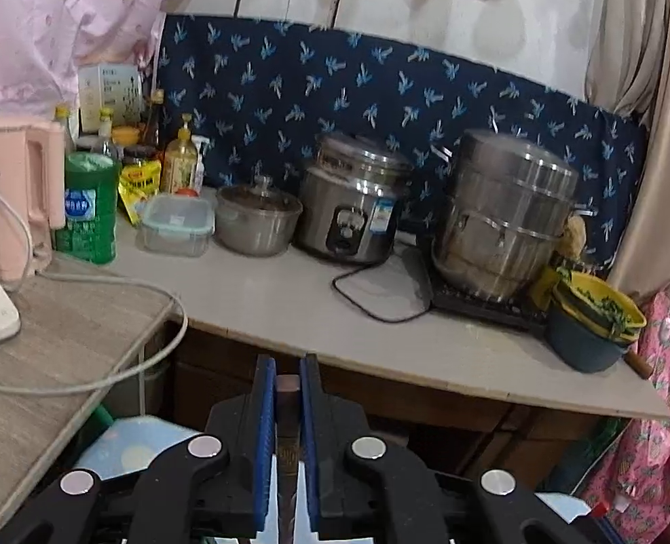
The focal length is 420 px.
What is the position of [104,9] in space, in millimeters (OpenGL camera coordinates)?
(-503, 595, -695)

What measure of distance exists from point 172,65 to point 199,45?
0.10 m

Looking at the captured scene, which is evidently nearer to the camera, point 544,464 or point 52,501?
point 52,501

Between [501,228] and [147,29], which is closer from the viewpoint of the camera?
[501,228]

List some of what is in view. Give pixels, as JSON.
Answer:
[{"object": "dark brown chopstick", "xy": [286, 502]}]

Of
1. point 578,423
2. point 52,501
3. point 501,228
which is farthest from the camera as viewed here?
point 578,423

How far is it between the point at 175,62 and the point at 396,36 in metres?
0.63

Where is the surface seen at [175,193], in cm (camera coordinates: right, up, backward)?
(-37.1, 18.4, -91.6)

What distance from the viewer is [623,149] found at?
0.97 metres

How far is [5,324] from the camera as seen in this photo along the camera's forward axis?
0.39m

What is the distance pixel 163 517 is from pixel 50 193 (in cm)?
58.3

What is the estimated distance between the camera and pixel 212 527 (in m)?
0.06

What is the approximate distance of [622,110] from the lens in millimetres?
965

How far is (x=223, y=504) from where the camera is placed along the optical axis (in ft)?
0.21

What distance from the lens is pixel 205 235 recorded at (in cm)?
77.0

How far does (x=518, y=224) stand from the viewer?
751 mm

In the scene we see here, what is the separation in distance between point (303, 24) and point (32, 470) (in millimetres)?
1083

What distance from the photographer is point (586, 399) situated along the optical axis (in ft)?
2.22
